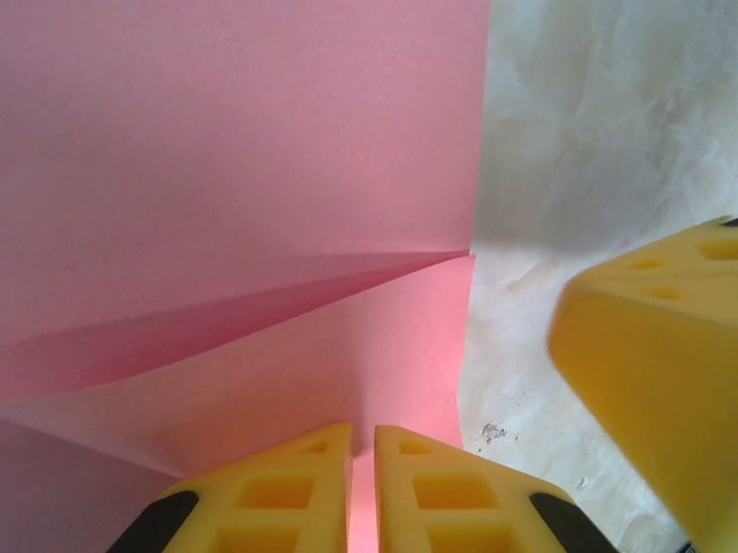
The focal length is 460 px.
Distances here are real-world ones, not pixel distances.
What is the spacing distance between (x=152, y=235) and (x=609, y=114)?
0.366 feet

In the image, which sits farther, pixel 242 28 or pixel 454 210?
pixel 454 210

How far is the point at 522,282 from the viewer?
11.4cm

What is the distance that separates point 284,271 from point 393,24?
4.4cm

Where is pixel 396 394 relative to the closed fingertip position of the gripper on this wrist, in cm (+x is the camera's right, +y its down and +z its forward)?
(0.7, -0.9, 0.6)

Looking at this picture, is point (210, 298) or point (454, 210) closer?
point (210, 298)

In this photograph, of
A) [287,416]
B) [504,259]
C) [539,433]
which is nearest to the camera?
[287,416]

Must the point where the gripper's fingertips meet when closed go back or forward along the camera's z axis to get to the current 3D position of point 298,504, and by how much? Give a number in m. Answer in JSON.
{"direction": "back", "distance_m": 0.022}

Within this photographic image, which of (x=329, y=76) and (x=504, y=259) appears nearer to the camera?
(x=329, y=76)

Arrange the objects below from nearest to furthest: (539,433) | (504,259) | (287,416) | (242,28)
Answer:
(242,28), (287,416), (504,259), (539,433)

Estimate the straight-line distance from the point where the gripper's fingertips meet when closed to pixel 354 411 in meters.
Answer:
0.007

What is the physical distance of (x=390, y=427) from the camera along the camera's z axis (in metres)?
0.087

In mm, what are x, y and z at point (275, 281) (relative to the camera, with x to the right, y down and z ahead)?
(-14, 0, 75)

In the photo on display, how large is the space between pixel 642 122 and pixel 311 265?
107mm

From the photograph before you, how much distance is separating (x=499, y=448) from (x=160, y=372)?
102 millimetres

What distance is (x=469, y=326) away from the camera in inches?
4.23

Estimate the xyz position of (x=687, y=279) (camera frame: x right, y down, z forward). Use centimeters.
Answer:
(4.6, 0.0, 6.4)

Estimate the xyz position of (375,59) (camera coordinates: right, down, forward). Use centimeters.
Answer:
(0.2, -3.6, 7.3)

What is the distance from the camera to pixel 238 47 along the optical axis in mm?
61

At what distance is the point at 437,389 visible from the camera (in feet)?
0.353

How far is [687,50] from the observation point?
126 millimetres

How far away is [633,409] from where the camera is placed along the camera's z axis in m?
0.062

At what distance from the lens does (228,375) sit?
75 mm

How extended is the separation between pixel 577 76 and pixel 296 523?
10.7 cm

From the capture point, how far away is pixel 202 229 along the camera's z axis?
6.6 cm

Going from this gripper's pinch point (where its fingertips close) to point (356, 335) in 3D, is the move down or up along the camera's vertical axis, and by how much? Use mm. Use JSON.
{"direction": "up", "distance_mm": 23}

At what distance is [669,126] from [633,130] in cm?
2.1
